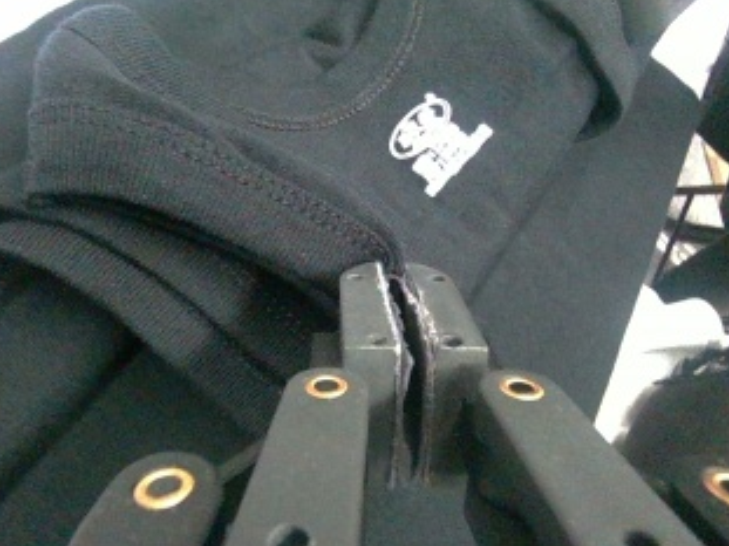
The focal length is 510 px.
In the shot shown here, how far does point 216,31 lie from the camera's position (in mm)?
157

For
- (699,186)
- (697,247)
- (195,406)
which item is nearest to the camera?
(195,406)

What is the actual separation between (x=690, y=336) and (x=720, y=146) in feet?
3.650

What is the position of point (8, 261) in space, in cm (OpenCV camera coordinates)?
(-6.6, -0.2, 9.1)

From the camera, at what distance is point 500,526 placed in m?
0.065

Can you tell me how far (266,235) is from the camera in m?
0.097

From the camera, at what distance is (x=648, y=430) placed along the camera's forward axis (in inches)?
9.72

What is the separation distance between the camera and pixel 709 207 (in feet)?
4.141

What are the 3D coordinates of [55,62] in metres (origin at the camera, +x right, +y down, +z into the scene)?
(-0.059, -0.040, 0.094)

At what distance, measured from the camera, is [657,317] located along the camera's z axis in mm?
293

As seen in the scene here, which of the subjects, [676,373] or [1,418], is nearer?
[1,418]

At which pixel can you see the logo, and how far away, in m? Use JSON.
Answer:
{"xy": [437, 139], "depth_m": 0.162}

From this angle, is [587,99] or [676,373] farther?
[676,373]

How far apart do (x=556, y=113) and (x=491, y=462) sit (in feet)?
0.529

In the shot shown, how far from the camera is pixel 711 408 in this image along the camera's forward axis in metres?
0.239

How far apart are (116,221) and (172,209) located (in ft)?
0.038

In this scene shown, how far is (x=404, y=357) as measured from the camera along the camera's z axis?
8.2cm

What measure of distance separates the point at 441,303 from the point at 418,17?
0.419 feet
